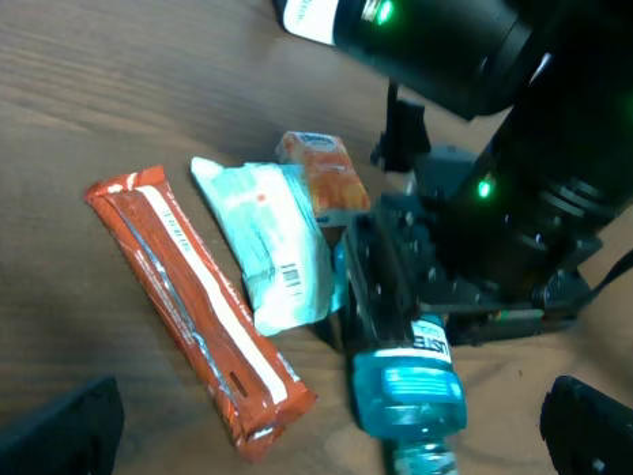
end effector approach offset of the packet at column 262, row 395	10.1 centimeters
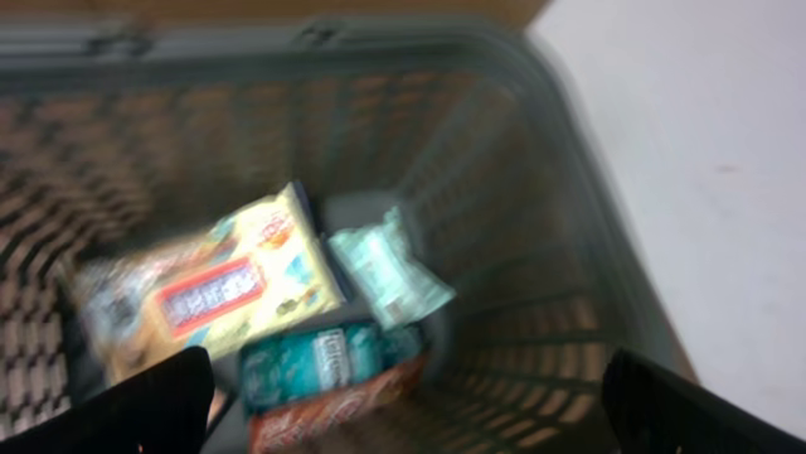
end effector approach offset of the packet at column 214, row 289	23.8 centimeters
